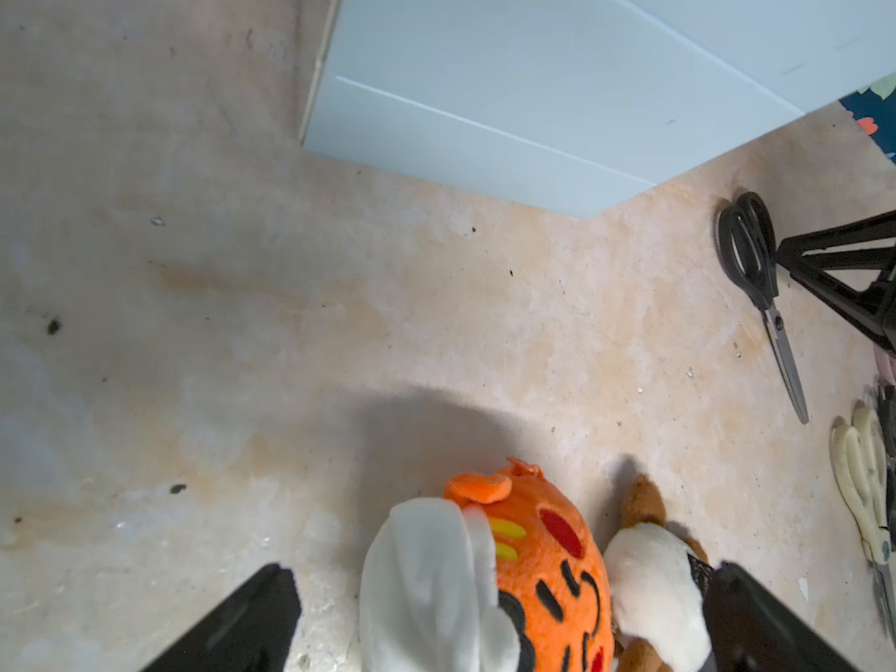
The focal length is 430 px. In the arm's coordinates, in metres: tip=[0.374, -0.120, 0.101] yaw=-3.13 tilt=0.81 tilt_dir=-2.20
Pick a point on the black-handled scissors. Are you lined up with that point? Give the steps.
Black-handled scissors: pixel (742, 224)
Spot straight below the gripper: (440, 541)
Error right in the image ≈ 0.230 m
Error up in the image ≈ 0.150 m
Image right, in the arm's axes = (cos(yaw), sin(yaw)) = (cos(-3.13), sin(-3.13)) = (-1.000, -0.012)
Image up, in the arm's axes = (-sin(yaw), cos(yaw)) = (0.012, -1.000)
Move = error right × image right + error up × image up = 0.230 × (-1.000, -0.012) + 0.150 × (0.012, -1.000) = (-0.228, -0.153) m
New position = tip + move = (0.374, -0.120) + (-0.228, -0.153) = (0.146, -0.273) m
Distance to move = √((-0.228)² + (-0.153)²) = 0.275 m
Lined up (within 0.02 m)? 0.275 ≥ 0.02, so no
